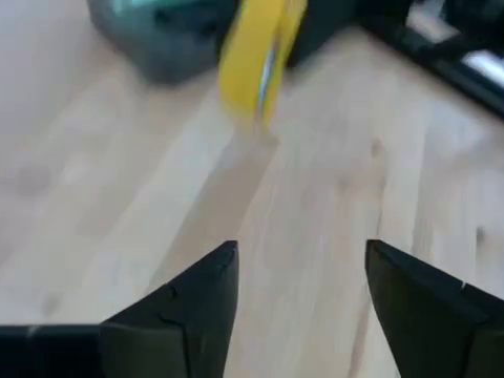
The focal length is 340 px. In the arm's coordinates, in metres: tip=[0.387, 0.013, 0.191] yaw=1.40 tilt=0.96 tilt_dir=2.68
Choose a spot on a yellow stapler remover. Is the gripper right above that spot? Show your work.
Yellow stapler remover: pixel (263, 35)
Going straight down, the gripper lands at: (189, 338)
Offset right in the image ~ -0.031 m, after correcting for the viewing angle (in raw pixels, the point is right of the landing spot)
Offset up in the image ~ 0.033 m
Image right, in the arm's axes = (cos(yaw), sin(yaw)) = (cos(1.40), sin(1.40)) = (0.170, 0.985)
Image up, in the arm's axes = (-sin(yaw), cos(yaw)) = (-0.985, 0.170)
Move = offset right * image right + offset up * image up = -0.031 * (0.170, 0.985) + 0.033 * (-0.985, 0.170) = (-0.038, -0.025) m
Target = tip + move = (0.387, 0.013) + (-0.038, -0.025) = (0.349, -0.012) m
Distance to move = sqrt((-0.038)**2 + (-0.025)**2) = 0.045 m
Lined up (within 0.02 m)? 0.045 >= 0.02, so no
